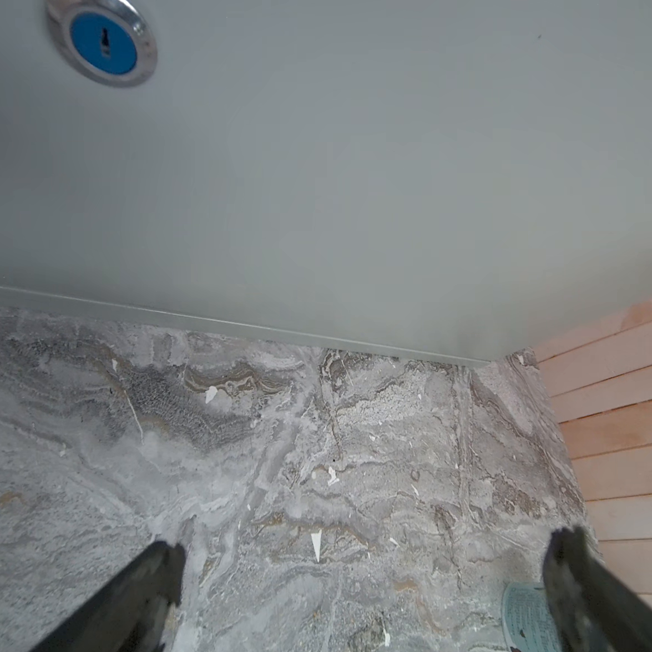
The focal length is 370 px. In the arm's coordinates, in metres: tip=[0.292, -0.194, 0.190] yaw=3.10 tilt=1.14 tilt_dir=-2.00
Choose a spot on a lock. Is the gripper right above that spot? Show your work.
Lock: at (102, 35)
Where the gripper would land: (153, 575)
Gap right in the image ≈ -0.091 m
Gap up in the image ≈ 0.118 m
Image right, in the arm's axes = (cos(yaw), sin(yaw)) = (cos(3.10), sin(3.10)) = (-0.999, 0.042)
Image up, in the arm's axes = (-sin(yaw), cos(yaw)) = (-0.042, -0.999)
Move = gap right × image right + gap up × image up = -0.091 × (-0.999, 0.042) + 0.118 × (-0.042, -0.999) = (0.086, -0.122) m
Target = tip + move = (0.292, -0.194) + (0.086, -0.122) = (0.378, -0.316) m
Distance to move = √(0.086² + (-0.122)²) = 0.149 m
Lined up (within 0.02 m)? 0.149 ≥ 0.02, so no
